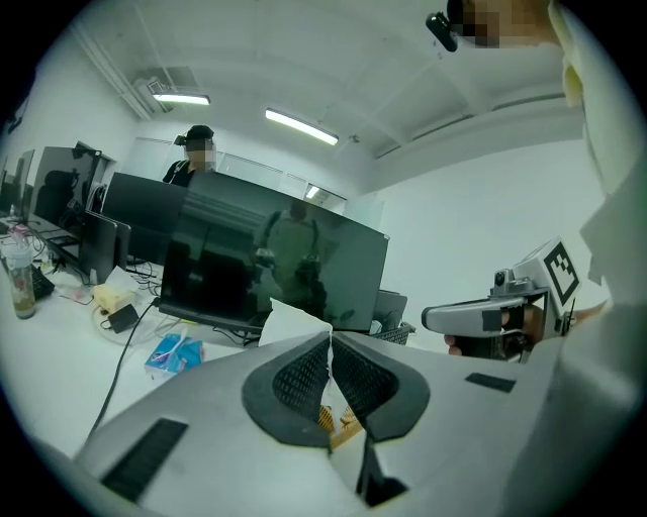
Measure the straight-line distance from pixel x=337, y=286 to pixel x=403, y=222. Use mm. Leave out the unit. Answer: 1887
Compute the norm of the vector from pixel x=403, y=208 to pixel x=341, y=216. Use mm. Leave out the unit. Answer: 1955
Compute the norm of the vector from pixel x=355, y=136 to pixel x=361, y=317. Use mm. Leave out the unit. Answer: 2463
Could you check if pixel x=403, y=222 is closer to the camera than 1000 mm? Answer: No.
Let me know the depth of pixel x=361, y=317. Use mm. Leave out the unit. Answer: 471
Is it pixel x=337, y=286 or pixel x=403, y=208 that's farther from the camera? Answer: pixel x=403, y=208
